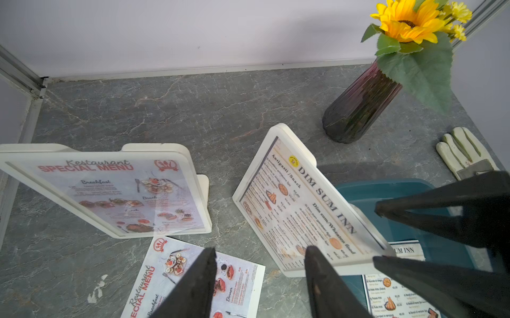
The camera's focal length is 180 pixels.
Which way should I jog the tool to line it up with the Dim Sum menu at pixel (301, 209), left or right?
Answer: right
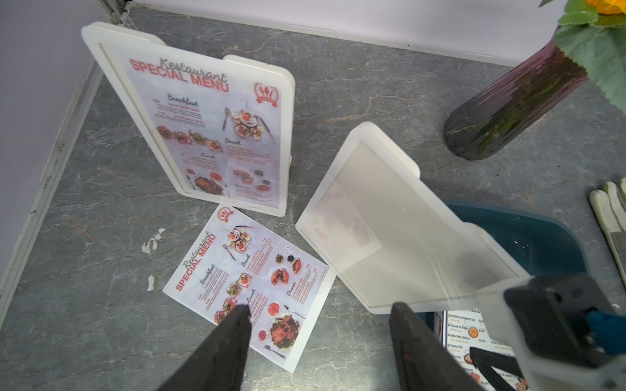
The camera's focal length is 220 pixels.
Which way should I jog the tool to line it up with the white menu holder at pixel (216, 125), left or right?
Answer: left
